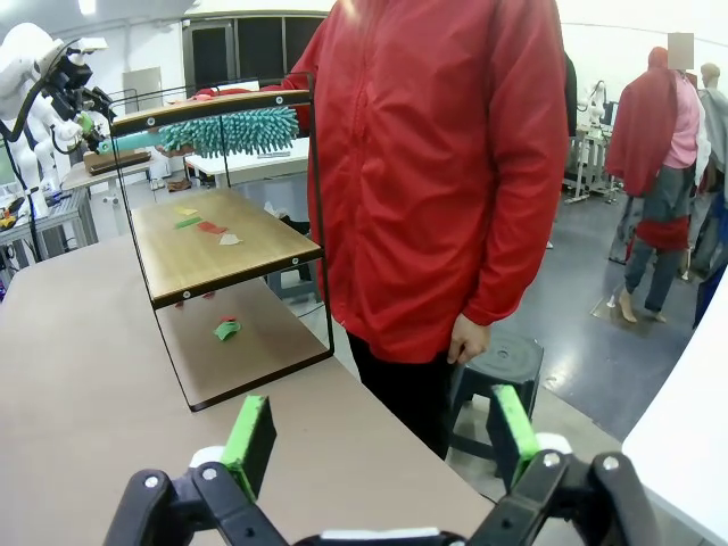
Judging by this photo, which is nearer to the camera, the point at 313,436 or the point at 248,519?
the point at 248,519

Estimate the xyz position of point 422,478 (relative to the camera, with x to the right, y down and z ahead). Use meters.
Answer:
(0.059, 0.196, 0.381)

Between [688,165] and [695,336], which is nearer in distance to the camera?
[695,336]

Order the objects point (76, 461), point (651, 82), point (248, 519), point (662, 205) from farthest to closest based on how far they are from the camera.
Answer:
point (662, 205)
point (651, 82)
point (76, 461)
point (248, 519)

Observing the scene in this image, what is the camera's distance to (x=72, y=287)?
760 millimetres

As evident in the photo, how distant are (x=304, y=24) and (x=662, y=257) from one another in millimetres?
6325

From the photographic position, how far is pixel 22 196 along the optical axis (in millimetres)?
2002

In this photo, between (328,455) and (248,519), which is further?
(328,455)

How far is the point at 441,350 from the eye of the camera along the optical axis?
2.140 ft

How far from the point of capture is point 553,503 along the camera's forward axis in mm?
85

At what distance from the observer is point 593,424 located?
1.428 meters

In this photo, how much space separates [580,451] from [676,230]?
50.89 inches

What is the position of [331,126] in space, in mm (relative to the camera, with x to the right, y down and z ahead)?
(-50, -238, 586)

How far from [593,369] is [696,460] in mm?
1582

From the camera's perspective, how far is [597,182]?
4270 millimetres

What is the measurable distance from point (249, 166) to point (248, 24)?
528.8cm

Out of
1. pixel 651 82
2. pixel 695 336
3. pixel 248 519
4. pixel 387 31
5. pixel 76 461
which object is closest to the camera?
pixel 248 519

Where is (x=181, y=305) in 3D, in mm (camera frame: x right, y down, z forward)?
(-331, 37, 691)

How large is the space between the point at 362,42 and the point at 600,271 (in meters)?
2.695

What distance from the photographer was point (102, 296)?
72.2 centimetres

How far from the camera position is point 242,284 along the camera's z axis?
2.468ft

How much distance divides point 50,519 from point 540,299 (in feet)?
8.064

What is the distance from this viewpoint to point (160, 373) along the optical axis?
0.524 m
